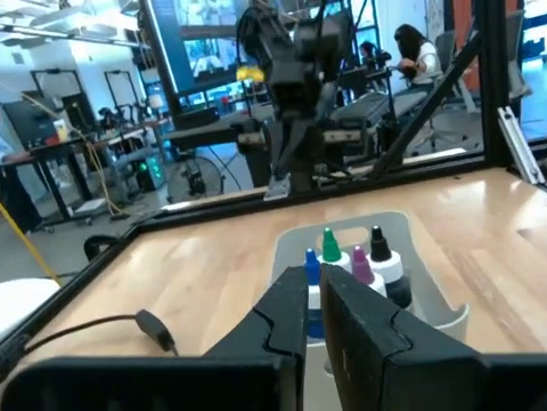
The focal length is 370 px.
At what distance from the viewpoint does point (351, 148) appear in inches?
18.73

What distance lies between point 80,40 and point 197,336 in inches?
214.72

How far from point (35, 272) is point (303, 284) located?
11.291 feet

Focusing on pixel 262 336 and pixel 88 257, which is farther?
pixel 88 257

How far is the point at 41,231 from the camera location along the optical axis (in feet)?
13.282

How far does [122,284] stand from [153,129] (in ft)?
14.704

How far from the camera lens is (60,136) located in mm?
3788

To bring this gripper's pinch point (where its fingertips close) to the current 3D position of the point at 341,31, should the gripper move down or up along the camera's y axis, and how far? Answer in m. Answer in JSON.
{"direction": "up", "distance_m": 0.252}

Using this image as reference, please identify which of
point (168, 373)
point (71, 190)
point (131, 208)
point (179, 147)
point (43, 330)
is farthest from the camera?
point (71, 190)

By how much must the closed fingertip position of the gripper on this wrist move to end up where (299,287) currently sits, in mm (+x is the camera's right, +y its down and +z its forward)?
(-5, -1, -22)

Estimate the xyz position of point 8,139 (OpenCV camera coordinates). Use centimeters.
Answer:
(-281.6, -69.6, 390.2)

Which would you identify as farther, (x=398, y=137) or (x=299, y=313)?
(x=398, y=137)

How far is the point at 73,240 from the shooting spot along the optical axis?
3499mm

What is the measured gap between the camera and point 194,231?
0.734 metres

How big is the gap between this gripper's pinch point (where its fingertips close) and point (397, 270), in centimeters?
17.5

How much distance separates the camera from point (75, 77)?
463.4cm

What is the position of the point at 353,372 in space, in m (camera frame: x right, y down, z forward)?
(0.017, 0.035, 0.076)

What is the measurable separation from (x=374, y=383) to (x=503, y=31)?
720 mm

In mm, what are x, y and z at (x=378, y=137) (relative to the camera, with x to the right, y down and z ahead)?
(237, -153, 831)

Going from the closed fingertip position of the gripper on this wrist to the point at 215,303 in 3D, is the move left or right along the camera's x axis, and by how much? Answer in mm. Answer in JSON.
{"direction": "left", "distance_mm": 83}

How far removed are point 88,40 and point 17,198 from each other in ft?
7.334

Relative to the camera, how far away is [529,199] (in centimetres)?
52.5

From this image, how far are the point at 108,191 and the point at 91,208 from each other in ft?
1.003

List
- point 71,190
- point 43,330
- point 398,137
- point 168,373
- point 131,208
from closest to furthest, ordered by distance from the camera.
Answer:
point 168,373, point 43,330, point 398,137, point 131,208, point 71,190

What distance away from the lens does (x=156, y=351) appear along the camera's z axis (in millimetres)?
398

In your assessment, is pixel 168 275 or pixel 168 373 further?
pixel 168 275

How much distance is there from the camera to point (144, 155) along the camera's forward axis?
4381 millimetres
